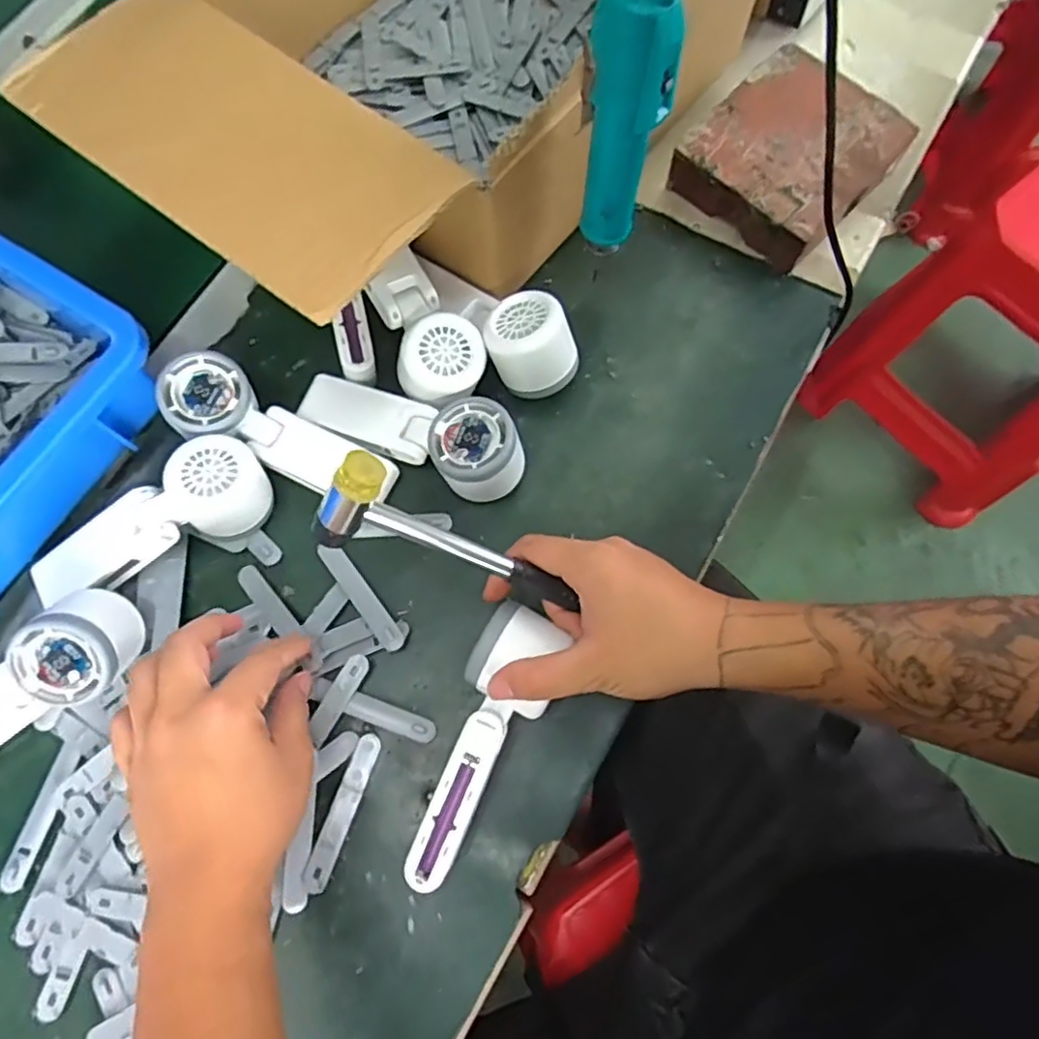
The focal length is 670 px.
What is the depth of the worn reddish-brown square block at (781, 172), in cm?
53.3
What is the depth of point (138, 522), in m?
0.426
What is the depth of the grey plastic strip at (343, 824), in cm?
42.6
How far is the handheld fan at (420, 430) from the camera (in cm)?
46.8
